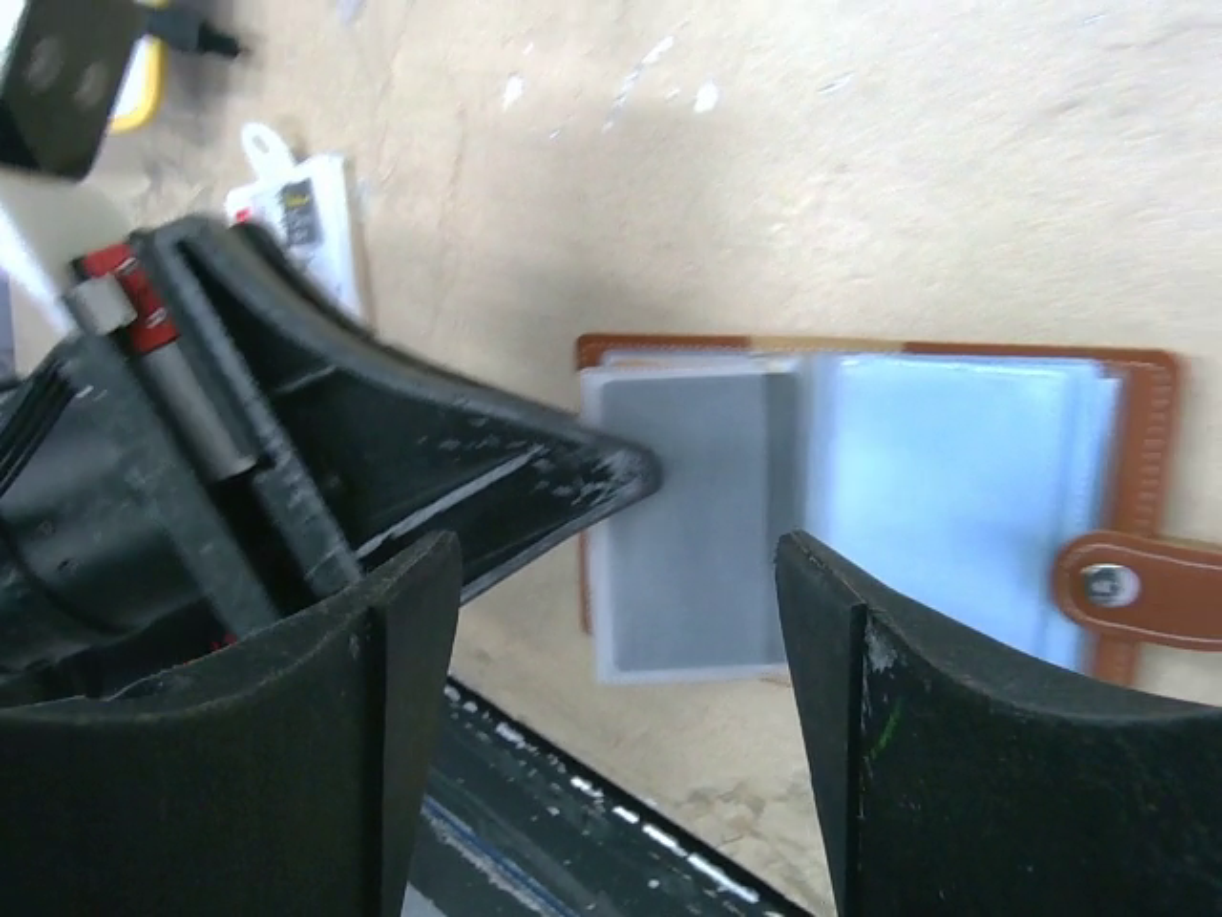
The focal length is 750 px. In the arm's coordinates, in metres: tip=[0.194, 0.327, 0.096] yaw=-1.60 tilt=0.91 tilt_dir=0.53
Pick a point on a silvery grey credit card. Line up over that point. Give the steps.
Silvery grey credit card: at (688, 554)
Spot straight below the gripper: (766, 490)
Offset right in the image ≈ -0.021 m
Offset up in the image ≈ -0.022 m
Image right, in the arm's axes = (cos(yaw), sin(yaw)) = (cos(-1.60), sin(-1.60)) = (-0.029, -1.000)
Image up, in the arm's axes = (-sin(yaw), cos(yaw)) = (1.000, -0.029)
Move = offset right × image right + offset up × image up = -0.021 × (-0.029, -1.000) + (-0.022) × (1.000, -0.029) = (-0.021, 0.022) m
New position = tip + move = (0.194, 0.327) + (-0.021, 0.022) = (0.173, 0.349) m
Distance to move = √((-0.021)² + 0.022²) = 0.030 m
Already lined up (within 0.02 m)? 0.030 ≥ 0.02, so no
